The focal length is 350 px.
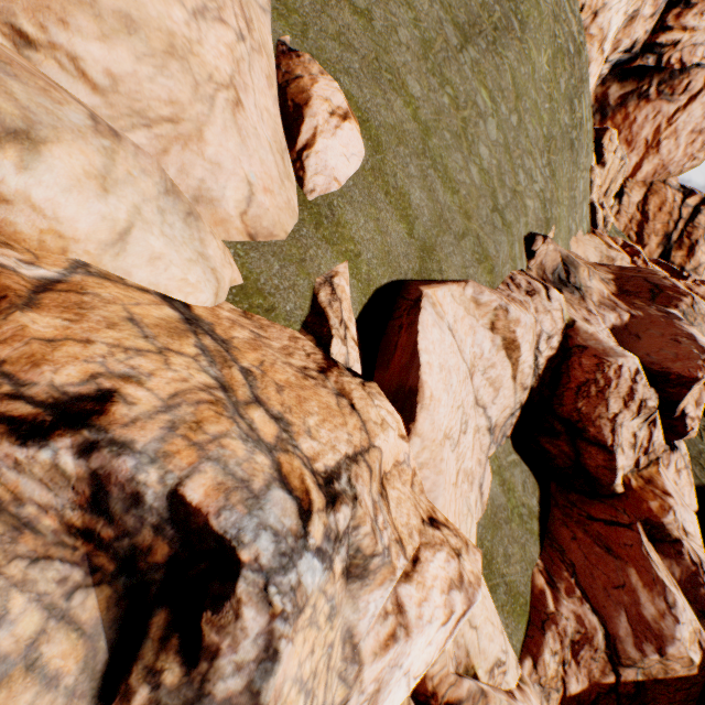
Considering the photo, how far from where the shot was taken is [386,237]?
379 inches

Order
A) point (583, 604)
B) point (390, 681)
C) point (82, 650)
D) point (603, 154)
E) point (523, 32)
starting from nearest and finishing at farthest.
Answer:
1. point (82, 650)
2. point (390, 681)
3. point (583, 604)
4. point (523, 32)
5. point (603, 154)

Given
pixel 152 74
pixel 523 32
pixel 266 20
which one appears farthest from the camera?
pixel 523 32

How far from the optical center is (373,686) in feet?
12.2

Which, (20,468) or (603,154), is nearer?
(20,468)

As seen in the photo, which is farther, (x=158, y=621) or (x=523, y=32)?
(x=523, y=32)

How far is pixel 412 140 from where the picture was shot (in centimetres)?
1134

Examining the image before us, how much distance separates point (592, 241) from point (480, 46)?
17.9m

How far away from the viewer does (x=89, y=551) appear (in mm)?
2613

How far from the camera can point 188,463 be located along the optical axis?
269 cm

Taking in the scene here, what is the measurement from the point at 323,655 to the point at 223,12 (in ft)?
32.4

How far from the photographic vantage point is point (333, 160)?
863cm

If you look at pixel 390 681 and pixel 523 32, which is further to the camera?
pixel 523 32

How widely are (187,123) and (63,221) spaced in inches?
124

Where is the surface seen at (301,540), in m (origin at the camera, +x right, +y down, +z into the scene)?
(-0.44, 1.60, 3.00)

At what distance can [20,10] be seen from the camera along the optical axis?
4.46 m

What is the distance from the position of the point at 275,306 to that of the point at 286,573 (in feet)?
16.3

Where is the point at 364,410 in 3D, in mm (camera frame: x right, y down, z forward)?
(184, 921, 5613)

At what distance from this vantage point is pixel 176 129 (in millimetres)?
5738

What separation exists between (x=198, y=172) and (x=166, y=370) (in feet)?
14.5

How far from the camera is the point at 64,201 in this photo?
145 inches

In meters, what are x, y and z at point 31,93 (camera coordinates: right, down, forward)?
(-3.32, -2.68, 3.64)

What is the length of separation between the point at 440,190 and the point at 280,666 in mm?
12492
